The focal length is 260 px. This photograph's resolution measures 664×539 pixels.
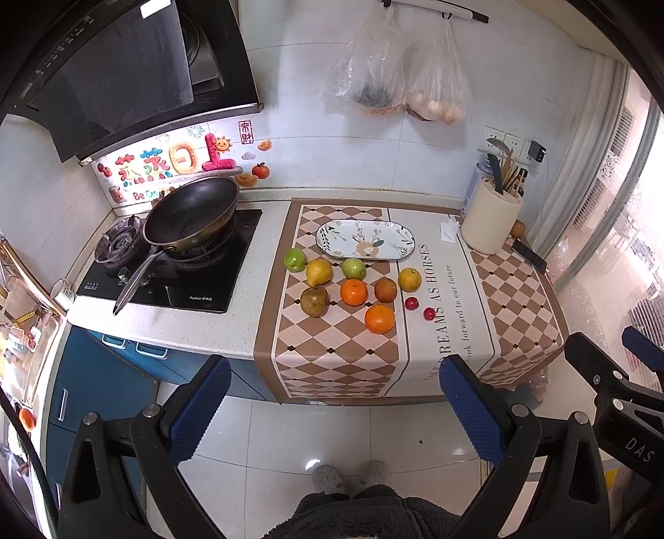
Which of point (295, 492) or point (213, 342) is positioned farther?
point (295, 492)

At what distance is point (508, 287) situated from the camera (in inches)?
24.50

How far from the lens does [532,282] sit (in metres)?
0.63

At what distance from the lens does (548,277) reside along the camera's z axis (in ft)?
2.12

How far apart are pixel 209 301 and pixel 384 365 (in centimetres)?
44.3

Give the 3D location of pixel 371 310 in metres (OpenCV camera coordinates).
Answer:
(0.078, 0.061, 0.531)

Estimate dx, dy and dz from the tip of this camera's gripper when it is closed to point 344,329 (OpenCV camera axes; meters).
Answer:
(0.022, 0.069, 0.417)

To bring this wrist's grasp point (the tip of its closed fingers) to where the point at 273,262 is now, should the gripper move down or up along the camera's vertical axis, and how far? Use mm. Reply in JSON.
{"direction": "up", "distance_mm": 87}

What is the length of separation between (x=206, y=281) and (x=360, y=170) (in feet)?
1.88

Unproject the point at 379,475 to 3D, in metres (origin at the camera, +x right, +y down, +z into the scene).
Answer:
(0.200, 0.845, 0.864)

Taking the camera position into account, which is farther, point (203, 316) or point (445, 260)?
point (445, 260)

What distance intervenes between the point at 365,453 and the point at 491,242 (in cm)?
102.8

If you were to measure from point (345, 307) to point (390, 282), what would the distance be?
0.12 metres

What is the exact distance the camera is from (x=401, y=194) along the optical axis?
816 millimetres

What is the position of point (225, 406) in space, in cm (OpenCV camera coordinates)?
(-55.6, 63.8, 110.7)

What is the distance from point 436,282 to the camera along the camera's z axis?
0.63 metres

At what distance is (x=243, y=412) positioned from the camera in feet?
3.59

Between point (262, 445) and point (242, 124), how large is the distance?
131.2 centimetres

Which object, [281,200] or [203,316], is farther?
[281,200]

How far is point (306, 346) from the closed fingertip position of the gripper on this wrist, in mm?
408

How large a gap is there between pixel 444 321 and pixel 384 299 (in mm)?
156

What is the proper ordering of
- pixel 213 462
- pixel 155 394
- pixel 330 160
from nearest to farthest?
pixel 330 160 < pixel 213 462 < pixel 155 394

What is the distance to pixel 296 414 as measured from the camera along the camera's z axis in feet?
3.62

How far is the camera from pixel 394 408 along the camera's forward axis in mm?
1126

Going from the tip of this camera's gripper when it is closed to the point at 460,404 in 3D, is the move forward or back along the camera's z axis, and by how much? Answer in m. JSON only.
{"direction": "back", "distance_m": 0.042}

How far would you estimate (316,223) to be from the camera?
76.4 centimetres

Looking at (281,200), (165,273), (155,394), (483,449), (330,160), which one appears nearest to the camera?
(483,449)
